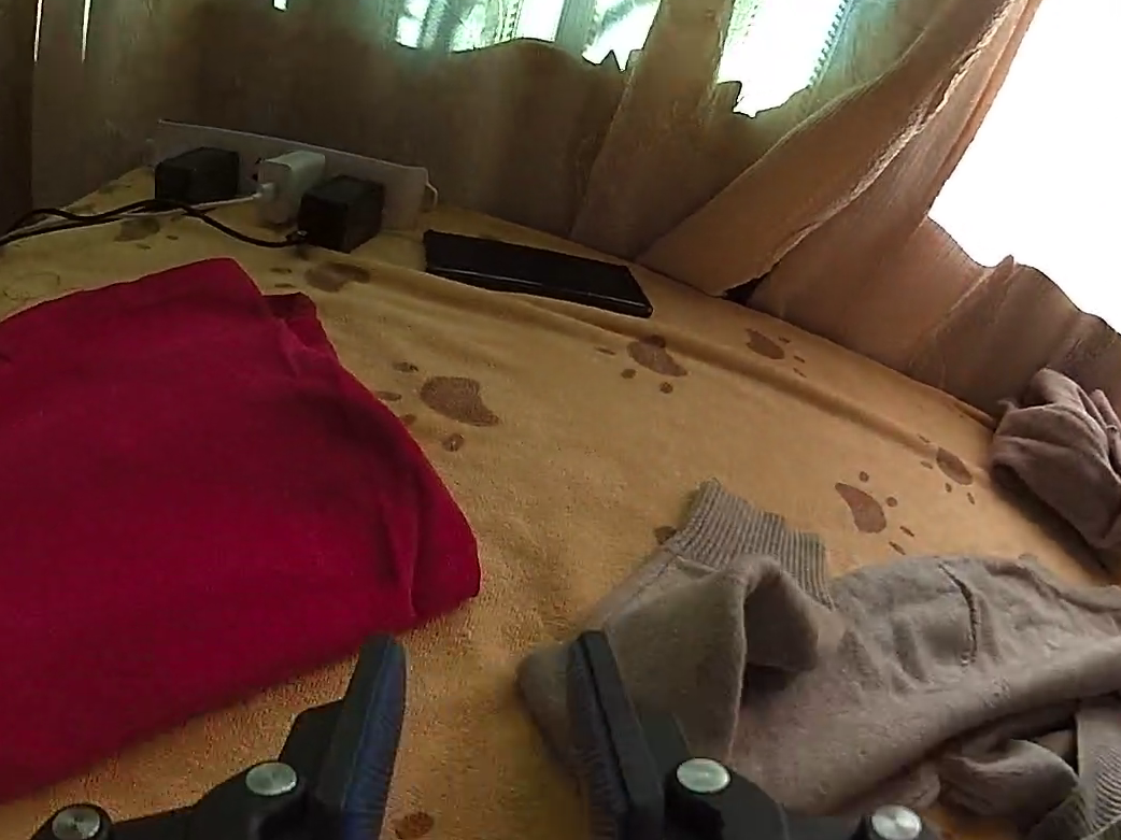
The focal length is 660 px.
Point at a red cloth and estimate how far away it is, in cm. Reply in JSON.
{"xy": [135, 509], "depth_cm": 20.9}
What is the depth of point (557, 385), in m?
0.35
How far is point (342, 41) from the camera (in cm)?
41.4
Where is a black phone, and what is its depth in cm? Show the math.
Position in the image: (476, 261)
Edge pixels: (425, 251), (644, 293)
Size in pixels = sqrt((644 - 425)^2 + (293 - 251)^2) = 223 px
True size ≈ 15.9 cm
Depth = focal length * true size / size in pixels = 660 * 15.9 / 223 = 47.1 cm
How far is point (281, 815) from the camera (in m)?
0.07
